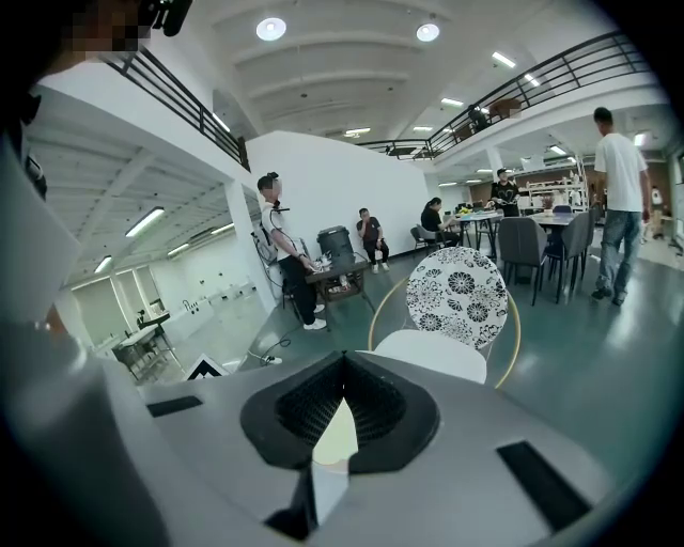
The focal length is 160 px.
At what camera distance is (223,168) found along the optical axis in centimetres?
192.9

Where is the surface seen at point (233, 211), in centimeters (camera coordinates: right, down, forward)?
(-188.0, -108.1, 238.5)

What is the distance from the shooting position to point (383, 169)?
10.356 feet

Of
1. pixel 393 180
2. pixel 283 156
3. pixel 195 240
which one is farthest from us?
pixel 195 240

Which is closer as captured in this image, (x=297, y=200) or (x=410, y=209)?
(x=297, y=200)

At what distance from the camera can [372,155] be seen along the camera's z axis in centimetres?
306.4

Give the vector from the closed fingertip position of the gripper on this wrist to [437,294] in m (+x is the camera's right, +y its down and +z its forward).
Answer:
(0.398, 0.033, 0.501)

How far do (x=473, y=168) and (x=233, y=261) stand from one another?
8566 millimetres

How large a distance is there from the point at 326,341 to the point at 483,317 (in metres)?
1.561

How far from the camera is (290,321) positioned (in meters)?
2.347

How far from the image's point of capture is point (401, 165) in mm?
3240

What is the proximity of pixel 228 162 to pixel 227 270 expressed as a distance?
12.318 ft

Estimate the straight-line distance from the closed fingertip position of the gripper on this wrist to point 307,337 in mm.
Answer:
1965

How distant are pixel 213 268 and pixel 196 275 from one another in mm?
760

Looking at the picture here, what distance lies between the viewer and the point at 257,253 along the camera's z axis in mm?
2610

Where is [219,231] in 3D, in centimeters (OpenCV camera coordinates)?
(-389.3, -134.1, 432.8)

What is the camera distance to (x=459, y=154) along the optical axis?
3459 millimetres

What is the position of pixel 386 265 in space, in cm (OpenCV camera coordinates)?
(86.6, -15.9, 312.9)

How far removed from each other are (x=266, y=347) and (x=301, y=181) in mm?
2991

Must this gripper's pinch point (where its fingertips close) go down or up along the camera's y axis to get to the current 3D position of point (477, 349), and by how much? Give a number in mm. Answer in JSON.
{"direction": "down", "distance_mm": 225}

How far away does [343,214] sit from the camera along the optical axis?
10.299 ft

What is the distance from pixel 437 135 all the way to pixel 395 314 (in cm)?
630.0

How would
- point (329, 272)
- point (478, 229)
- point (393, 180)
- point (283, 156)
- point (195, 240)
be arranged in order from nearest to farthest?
point (329, 272)
point (478, 229)
point (283, 156)
point (393, 180)
point (195, 240)

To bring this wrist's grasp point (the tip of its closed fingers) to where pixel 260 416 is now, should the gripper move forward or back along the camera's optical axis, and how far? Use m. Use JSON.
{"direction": "back", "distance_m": 0.064}

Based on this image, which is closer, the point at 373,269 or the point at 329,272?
the point at 329,272

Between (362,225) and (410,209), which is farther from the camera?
(410,209)

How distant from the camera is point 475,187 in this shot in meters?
4.733
